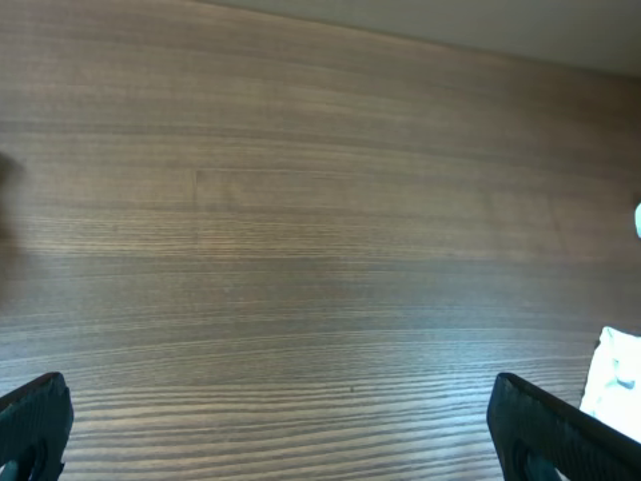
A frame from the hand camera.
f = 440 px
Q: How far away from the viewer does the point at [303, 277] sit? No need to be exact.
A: 438 mm
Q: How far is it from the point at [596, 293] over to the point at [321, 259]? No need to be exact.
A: 369 mm
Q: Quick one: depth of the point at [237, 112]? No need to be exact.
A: 506 mm
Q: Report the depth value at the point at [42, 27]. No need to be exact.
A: 465 mm
